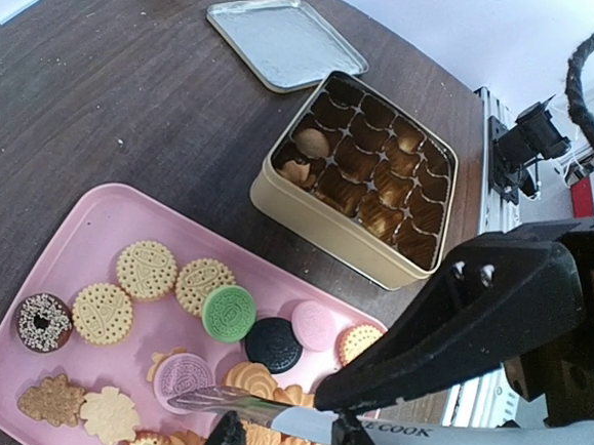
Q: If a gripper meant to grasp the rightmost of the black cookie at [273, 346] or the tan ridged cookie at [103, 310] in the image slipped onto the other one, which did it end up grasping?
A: the tan ridged cookie
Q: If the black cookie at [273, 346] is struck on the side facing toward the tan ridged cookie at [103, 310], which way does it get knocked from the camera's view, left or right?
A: right
